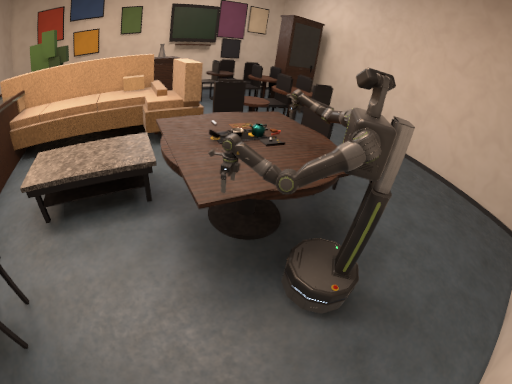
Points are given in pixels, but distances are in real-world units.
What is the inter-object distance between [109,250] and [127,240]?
18.1 centimetres

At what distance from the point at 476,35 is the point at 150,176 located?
553.4cm

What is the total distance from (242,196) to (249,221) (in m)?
0.961

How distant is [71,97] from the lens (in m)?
3.117

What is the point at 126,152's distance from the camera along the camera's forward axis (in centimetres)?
205.1

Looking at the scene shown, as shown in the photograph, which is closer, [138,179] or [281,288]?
[281,288]

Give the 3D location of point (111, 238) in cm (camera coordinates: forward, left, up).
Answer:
(179.2, 121.6, -39.1)

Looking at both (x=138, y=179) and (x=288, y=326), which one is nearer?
(x=288, y=326)

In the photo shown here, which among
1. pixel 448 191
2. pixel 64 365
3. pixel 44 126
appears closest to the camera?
pixel 64 365

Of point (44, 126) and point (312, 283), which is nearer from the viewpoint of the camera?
point (312, 283)

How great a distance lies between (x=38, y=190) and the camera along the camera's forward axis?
150.5 cm

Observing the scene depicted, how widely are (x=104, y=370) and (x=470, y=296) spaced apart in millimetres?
3048

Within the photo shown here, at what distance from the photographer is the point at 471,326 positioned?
132.3cm

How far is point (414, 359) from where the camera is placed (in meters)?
1.171

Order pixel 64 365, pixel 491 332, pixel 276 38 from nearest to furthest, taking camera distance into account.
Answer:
pixel 64 365 < pixel 491 332 < pixel 276 38

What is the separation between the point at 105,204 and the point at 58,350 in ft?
4.892

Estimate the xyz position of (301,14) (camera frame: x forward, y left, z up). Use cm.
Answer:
(578.6, -133.2, 519.6)

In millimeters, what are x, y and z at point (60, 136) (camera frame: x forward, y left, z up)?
(2735, 2871, 815)

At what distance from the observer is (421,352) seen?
1.209 meters

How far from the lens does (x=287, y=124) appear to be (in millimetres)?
2293

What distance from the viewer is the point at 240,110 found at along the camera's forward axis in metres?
3.109

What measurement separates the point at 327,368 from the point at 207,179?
4.385ft

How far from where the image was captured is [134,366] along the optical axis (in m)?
1.026
